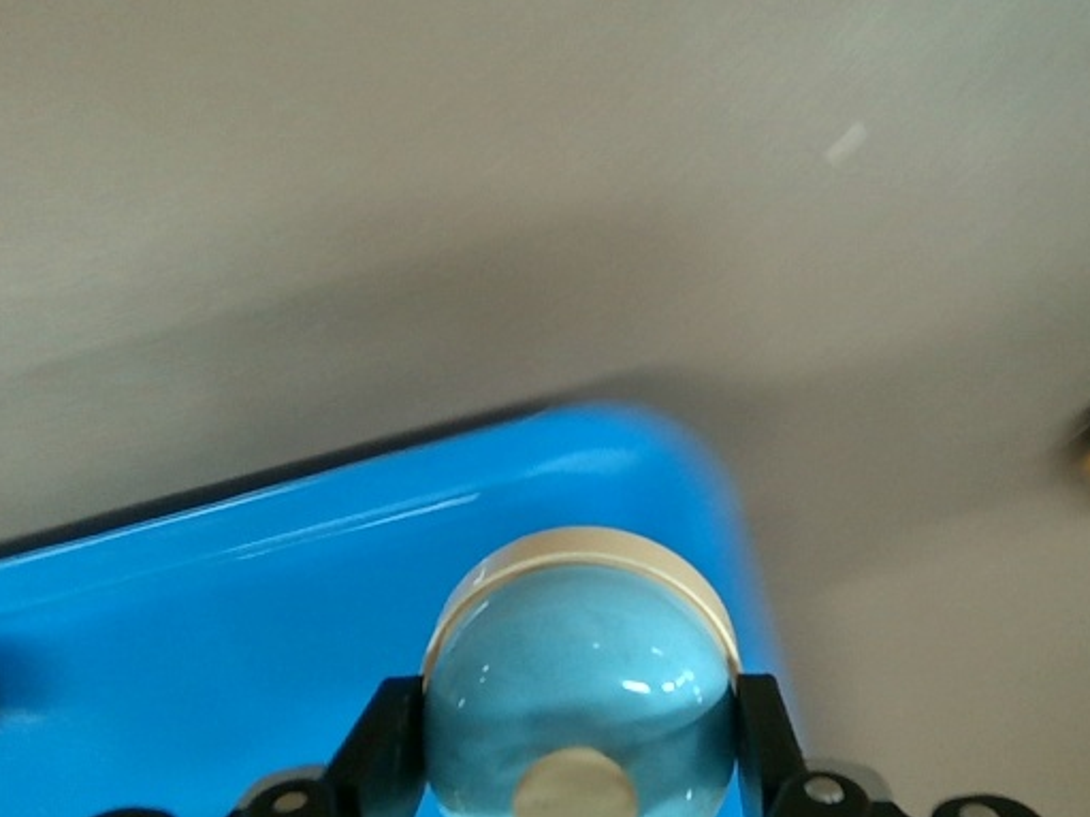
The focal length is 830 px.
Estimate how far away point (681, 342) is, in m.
0.231
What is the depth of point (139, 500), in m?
0.242
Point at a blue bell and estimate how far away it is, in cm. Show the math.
Position in the image: (579, 715)
Edge pixels: (425, 709), (734, 709)
Apparent span = 734 - 425 = 309 px
Actual span ≈ 5.4 cm
Depth = focal length × actual span / apparent span = 830 × 5.4 / 309 = 14.5 cm
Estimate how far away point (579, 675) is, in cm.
13.5
